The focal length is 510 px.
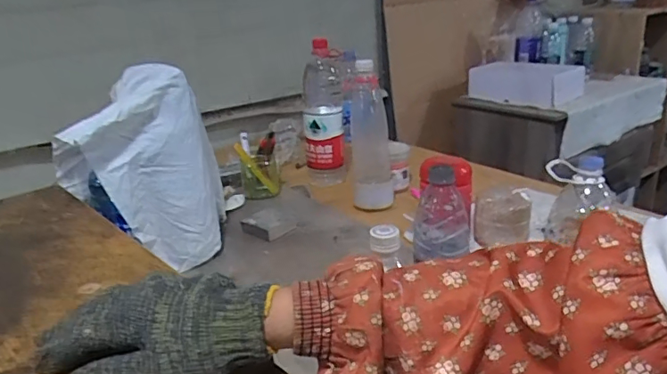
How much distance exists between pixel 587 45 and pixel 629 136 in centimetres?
34.6

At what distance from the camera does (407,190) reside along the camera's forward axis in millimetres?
1080

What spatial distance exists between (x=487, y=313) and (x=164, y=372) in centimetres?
20.0

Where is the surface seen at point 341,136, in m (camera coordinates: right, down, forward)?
(0.018, -0.108, 1.097)

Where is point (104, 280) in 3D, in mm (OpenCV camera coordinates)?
(-208, 85, 464)

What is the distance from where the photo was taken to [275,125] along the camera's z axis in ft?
4.547

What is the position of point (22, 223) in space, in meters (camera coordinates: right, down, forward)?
(-0.366, 0.042, 0.600)

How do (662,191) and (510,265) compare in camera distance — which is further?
(662,191)

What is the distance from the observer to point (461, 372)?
0.316 metres

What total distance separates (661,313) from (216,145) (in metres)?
1.318

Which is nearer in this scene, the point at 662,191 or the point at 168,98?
the point at 168,98

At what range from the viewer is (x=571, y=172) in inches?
28.55

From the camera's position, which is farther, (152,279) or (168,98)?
(168,98)

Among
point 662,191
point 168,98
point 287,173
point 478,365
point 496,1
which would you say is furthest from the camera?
point 662,191

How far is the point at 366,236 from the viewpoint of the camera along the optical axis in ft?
2.878

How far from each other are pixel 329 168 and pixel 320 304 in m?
0.806

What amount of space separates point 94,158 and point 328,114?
0.486 meters

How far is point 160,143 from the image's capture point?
2.443 feet

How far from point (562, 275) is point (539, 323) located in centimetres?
3.2

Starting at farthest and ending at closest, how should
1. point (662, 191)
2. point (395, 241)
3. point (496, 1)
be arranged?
point (662, 191), point (496, 1), point (395, 241)

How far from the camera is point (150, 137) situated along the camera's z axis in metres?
0.738

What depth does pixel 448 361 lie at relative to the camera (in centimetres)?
31.9

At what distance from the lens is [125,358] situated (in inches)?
12.61
